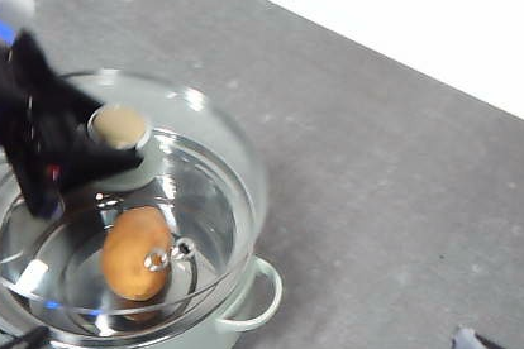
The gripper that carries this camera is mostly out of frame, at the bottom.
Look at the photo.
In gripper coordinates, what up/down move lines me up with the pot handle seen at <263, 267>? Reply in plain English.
The TCP, moving up or down in the gripper's frame to center on the pot handle seen at <263, 267>, needs to go 13.8 cm down.

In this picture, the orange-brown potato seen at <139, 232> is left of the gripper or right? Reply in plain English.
Relative to my fingers, the orange-brown potato seen at <139, 232> is on my left.

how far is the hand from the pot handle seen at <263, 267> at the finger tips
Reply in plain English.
Right now, the pot handle seen at <263, 267> is 36.5 cm from the gripper tips.

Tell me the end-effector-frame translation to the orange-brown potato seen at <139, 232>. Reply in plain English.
The fingertips will meet the orange-brown potato seen at <139, 232> after a gripper-frame move of 10.4 cm left, 11.5 cm down and 36.5 cm forward.

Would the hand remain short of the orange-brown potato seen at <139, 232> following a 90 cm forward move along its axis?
nope

